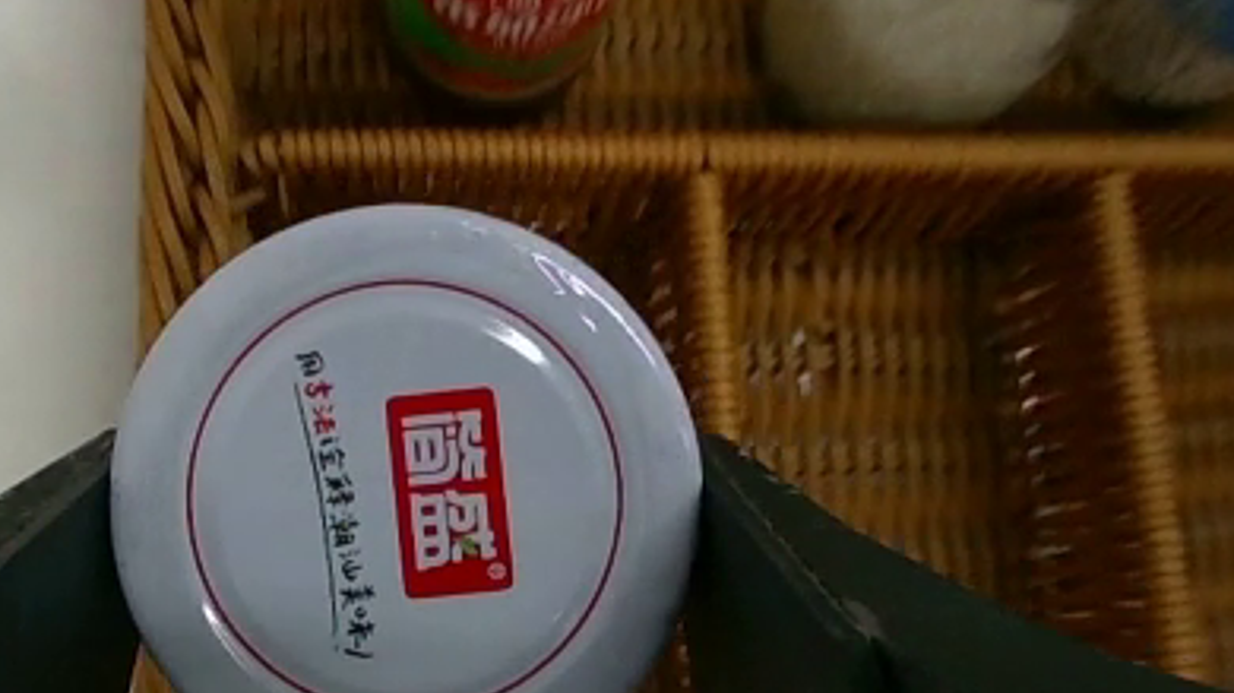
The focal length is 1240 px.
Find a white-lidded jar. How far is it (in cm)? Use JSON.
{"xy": [406, 479], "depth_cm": 12.0}
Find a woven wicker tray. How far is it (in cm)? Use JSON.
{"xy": [1146, 384], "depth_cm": 23.6}
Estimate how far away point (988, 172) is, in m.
0.245
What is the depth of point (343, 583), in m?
0.120
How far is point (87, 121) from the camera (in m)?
0.291
